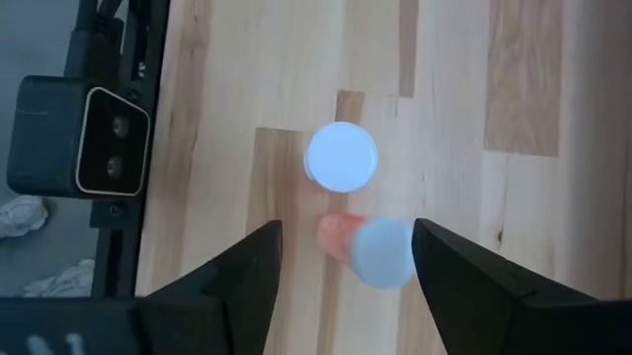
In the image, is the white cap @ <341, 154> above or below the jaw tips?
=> above
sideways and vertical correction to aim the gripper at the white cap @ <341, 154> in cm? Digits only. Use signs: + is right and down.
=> (+0, -2)
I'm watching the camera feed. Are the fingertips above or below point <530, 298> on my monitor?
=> above
